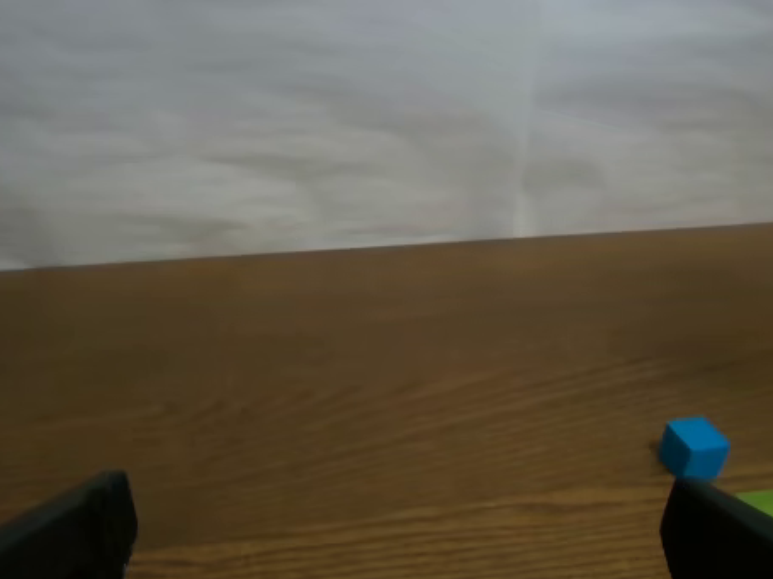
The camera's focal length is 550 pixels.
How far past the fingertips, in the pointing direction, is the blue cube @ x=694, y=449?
0.193 meters.
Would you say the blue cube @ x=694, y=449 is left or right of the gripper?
Right.
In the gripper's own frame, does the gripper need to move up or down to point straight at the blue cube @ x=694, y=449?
Down.
